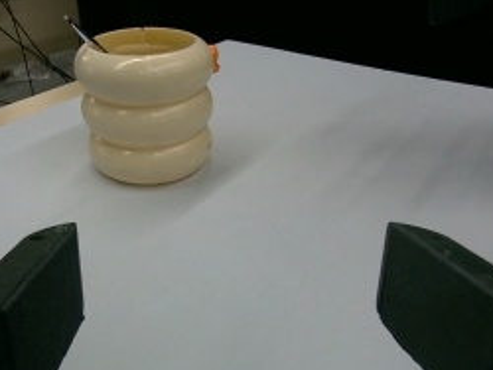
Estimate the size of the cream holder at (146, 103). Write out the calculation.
True size ≈ 12.9 cm
Opposite edges: (146, 28), (146, 184)
Size in pixels = 184 - 28 = 156 px
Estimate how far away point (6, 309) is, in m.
0.065
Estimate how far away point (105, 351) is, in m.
0.218
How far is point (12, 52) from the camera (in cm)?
144.9
